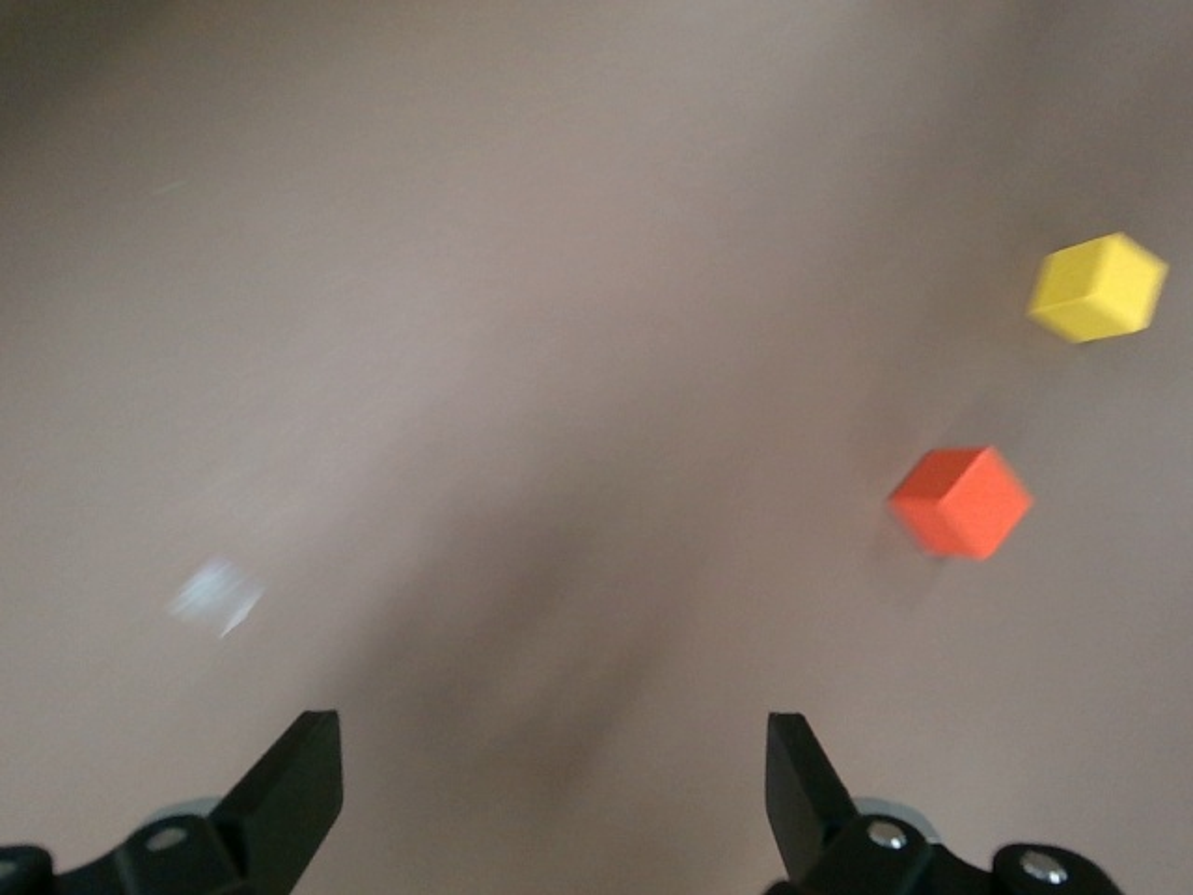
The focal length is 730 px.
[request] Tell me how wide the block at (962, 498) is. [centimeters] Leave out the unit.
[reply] 7.4
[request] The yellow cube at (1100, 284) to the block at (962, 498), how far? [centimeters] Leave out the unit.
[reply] 18.0
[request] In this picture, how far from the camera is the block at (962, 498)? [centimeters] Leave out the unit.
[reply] 43.2
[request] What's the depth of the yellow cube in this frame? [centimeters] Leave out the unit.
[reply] 46.8
